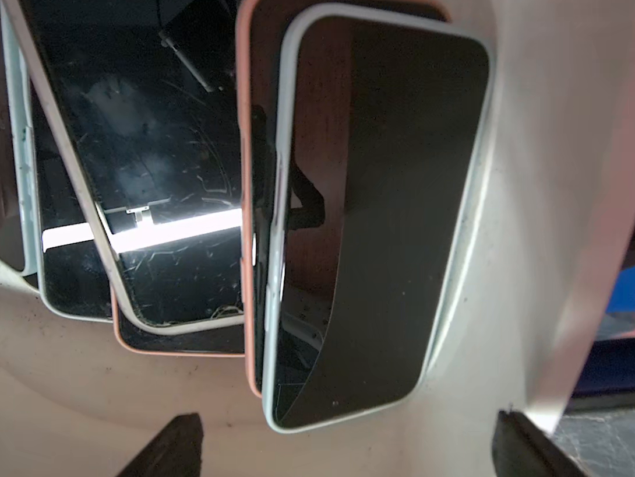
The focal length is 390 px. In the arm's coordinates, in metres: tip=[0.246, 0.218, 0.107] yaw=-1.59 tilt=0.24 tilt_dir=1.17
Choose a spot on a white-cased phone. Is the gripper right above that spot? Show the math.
White-cased phone: at (384, 212)
Going straight down, the gripper lands at: (384, 280)
Error right in the image ≈ -0.001 m
Error up in the image ≈ 0.028 m
Image right, in the arm's axes = (cos(yaw), sin(yaw)) = (cos(-1.59), sin(-1.59)) = (-0.019, -1.000)
Image up, in the arm's axes = (-sin(yaw), cos(yaw)) = (1.000, -0.019)
Move = error right × image right + error up × image up = -0.001 × (-0.019, -1.000) + 0.028 × (1.000, -0.019) = (0.028, 0.000) m
Goal = tip + move = (0.246, 0.218) + (0.028, 0.000) = (0.274, 0.218) m
Distance to move = √(0.028² + 0.000²) = 0.028 m
Lined up (within 0.02 m)? 0.028 ≥ 0.02, so no
